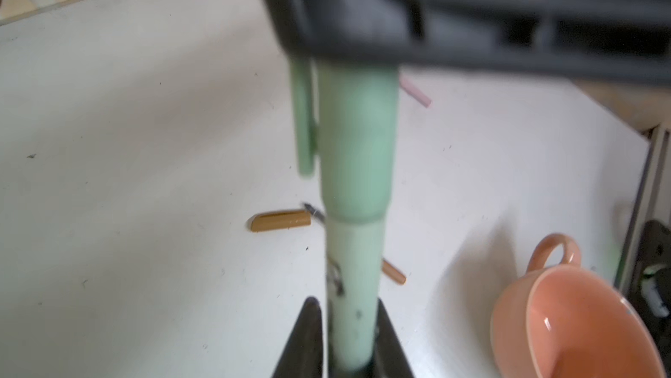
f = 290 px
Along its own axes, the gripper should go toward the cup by 221 mm right and 189 mm down.
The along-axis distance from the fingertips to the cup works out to 102 mm.
